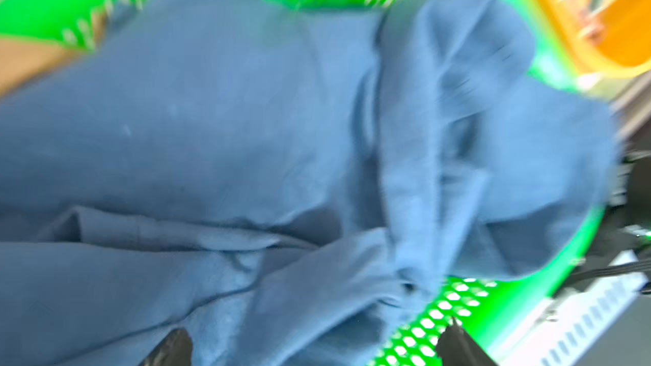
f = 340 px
The straight-line distance between the gripper tips and the slate blue t-shirt at [212, 135] is 0.09m.
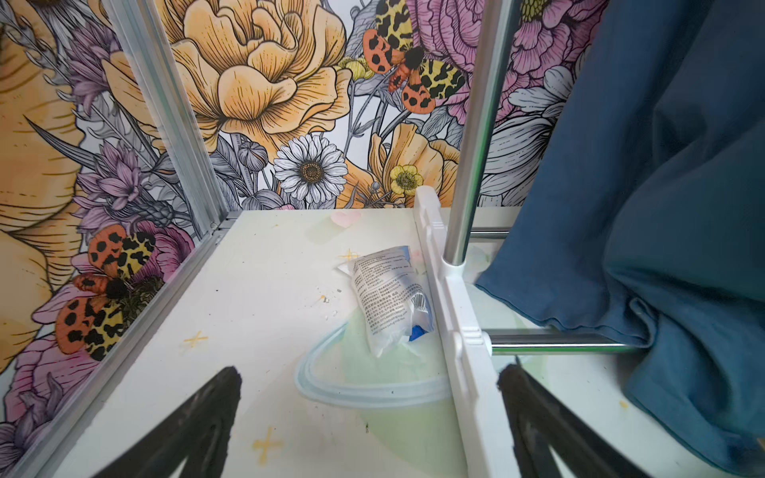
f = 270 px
The straight-line distance between the gripper tips and the printed packet is 0.18m.
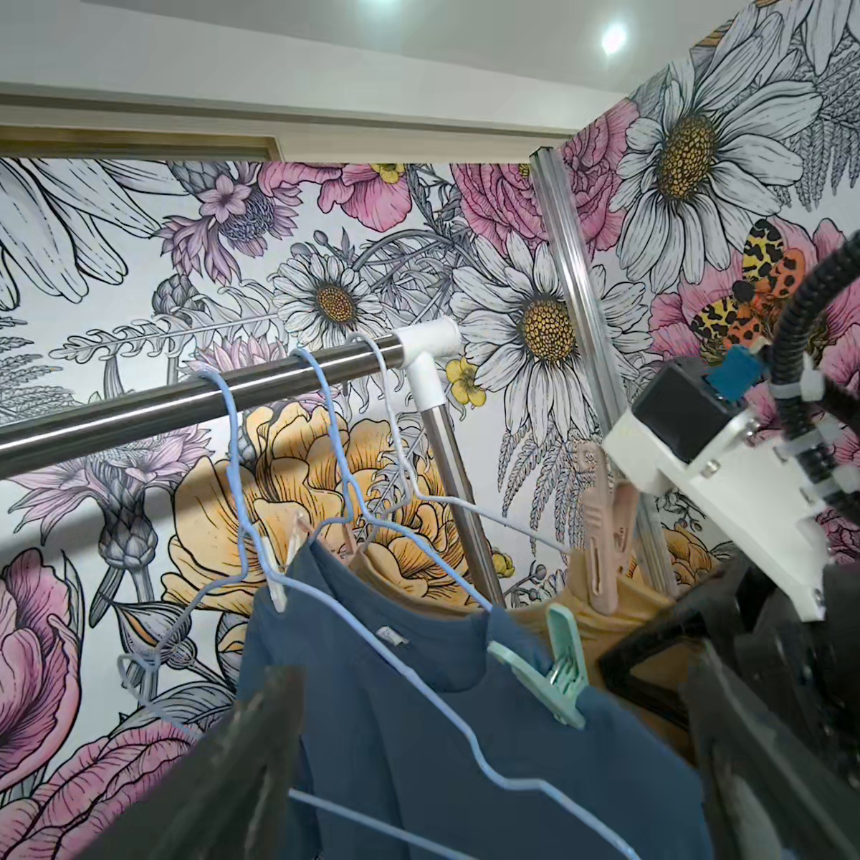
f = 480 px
The straight-line distance between the gripper tips and the tan shirt at [643, 598] is 0.14m.
